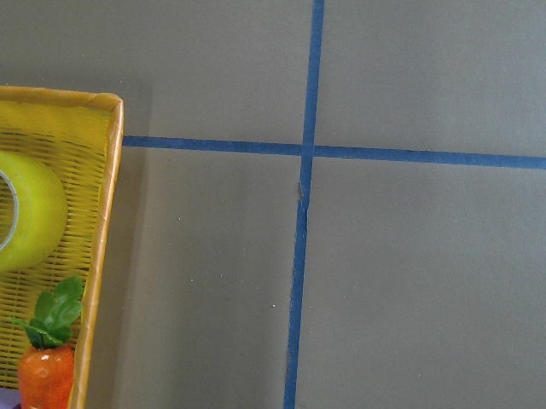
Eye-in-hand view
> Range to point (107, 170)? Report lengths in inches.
12.1
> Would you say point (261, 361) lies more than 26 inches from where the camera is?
No
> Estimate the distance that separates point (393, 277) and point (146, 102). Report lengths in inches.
10.9
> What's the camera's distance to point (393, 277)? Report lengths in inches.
13.6
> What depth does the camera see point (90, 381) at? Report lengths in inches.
14.4
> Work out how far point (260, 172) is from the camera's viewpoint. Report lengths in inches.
14.2
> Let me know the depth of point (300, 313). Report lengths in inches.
13.9
